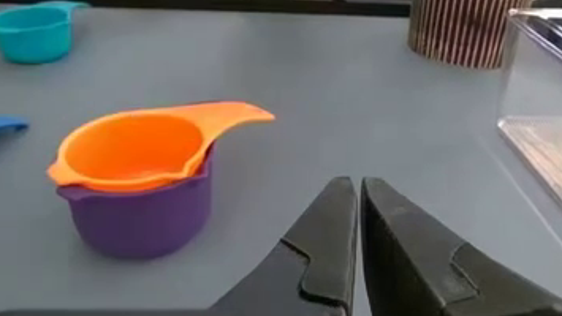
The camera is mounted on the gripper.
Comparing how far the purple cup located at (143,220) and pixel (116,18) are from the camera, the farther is pixel (116,18).
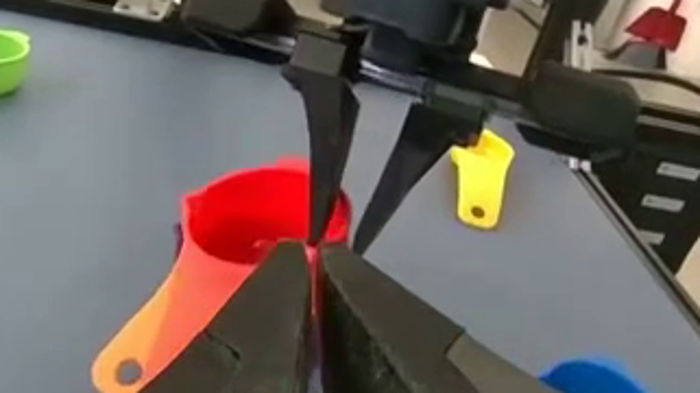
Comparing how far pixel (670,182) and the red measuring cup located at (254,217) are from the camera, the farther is pixel (670,182).
